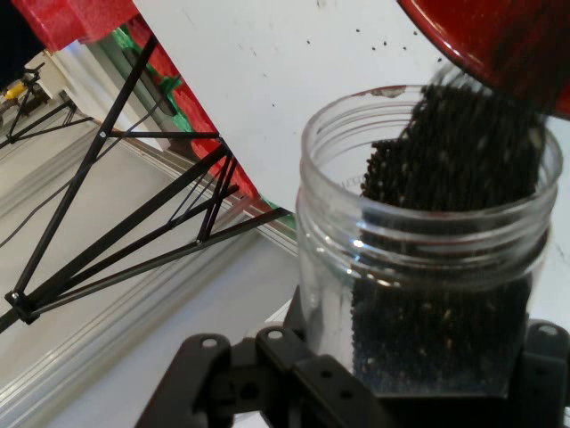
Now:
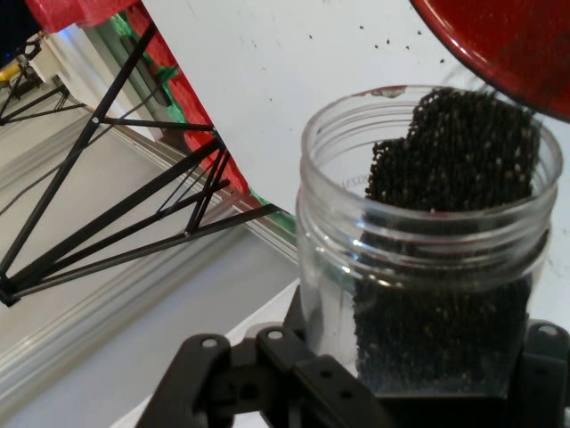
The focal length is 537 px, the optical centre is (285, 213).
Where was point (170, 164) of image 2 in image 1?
[180, 173]
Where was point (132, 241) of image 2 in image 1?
[145, 252]
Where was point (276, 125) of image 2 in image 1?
[280, 130]
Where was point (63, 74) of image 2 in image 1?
[69, 89]
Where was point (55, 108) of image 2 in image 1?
[64, 123]
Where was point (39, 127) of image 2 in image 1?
[49, 142]
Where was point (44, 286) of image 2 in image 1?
[62, 302]
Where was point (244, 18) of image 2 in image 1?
[242, 26]
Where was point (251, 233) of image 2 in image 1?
[264, 237]
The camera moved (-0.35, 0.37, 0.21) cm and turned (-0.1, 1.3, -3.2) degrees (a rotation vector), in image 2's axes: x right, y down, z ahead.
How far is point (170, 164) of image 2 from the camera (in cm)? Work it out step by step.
In image 1: (180, 173)
Lens distortion: small
With the camera's turn undone = (180, 173) rotated by (0.1, -1.3, 3.2) degrees = (170, 166)
Disparity in y = 166 − 164 = 2 px, too small to triangulate
Depth ≈ 152.2 cm
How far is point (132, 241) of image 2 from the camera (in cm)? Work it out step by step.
In image 1: (145, 252)
Lens distortion: small
With the camera's turn undone = (145, 252) rotated by (0.1, -1.3, 3.2) degrees = (130, 243)
Disparity in x = 130 − 132 = -2 px, too small to triangulate
Depth ≈ 129.4 cm
